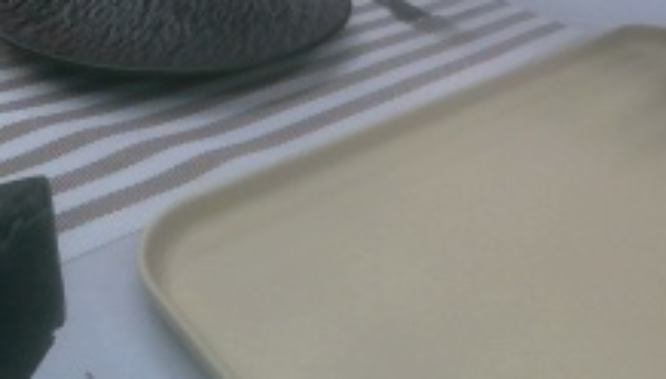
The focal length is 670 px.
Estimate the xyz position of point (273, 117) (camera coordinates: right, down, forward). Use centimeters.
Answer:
(-2.9, -3.5, 31.8)

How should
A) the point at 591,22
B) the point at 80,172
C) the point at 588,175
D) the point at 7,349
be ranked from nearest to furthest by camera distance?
the point at 7,349 < the point at 80,172 < the point at 588,175 < the point at 591,22

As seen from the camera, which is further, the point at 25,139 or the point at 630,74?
the point at 630,74

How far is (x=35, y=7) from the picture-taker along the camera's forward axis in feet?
1.191

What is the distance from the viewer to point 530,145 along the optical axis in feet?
1.034

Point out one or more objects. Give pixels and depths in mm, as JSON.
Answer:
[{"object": "large beige tray", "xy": [572, 221], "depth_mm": 272}]

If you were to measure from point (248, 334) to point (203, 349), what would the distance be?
0.019 metres

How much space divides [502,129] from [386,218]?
9.6cm

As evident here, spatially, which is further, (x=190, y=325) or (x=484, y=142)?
(x=484, y=142)

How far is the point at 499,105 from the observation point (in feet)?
1.123

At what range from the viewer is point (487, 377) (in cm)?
20.5

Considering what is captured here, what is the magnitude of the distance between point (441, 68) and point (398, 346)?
210mm

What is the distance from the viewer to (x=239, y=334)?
0.207 meters

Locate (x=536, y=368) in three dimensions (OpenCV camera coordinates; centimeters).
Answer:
(6.2, 5.5, 21.0)

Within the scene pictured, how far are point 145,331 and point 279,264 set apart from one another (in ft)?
0.169

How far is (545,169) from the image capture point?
0.983ft

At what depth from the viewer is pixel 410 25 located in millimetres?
425

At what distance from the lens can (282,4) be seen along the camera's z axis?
40.1 cm
